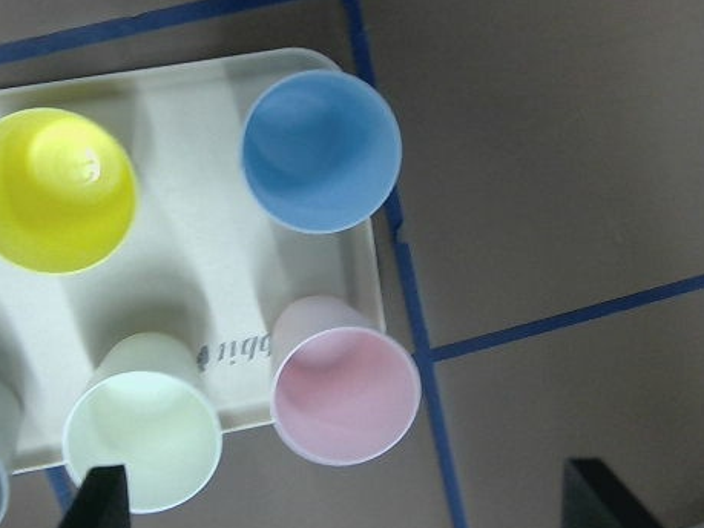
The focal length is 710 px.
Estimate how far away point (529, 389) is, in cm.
47.3
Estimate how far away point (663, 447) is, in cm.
50.0
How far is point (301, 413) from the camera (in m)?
0.39
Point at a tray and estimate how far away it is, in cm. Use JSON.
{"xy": [206, 269], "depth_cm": 41.6}
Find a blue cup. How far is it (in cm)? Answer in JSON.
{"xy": [321, 141], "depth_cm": 38.9}
